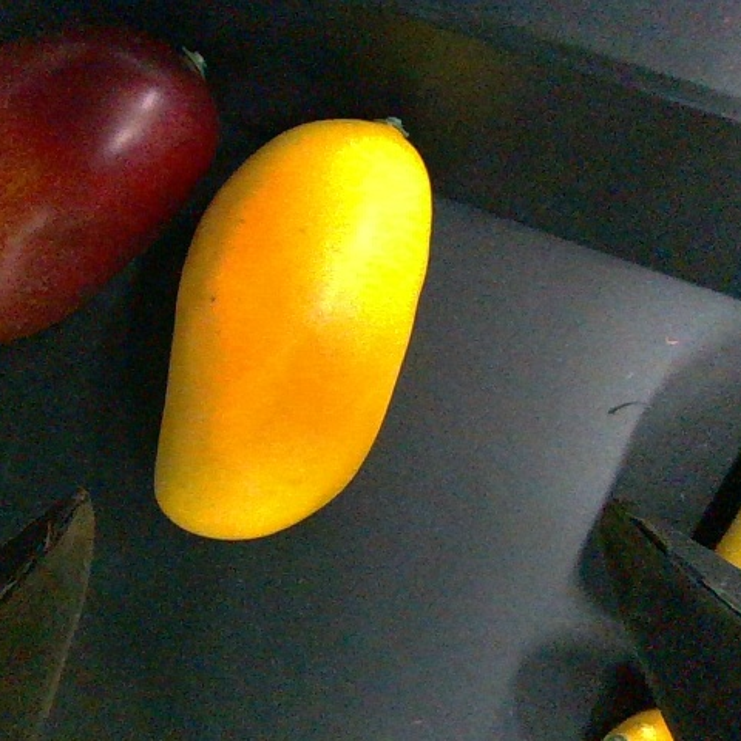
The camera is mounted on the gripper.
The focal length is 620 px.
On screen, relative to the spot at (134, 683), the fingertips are higher.
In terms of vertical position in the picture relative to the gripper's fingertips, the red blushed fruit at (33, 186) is further up.
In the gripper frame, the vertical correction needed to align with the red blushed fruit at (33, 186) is 35 mm up.
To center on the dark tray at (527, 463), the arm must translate right.
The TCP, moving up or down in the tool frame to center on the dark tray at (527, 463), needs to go 47 mm down.
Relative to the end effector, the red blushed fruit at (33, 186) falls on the left.
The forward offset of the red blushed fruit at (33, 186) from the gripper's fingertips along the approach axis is 78 mm.
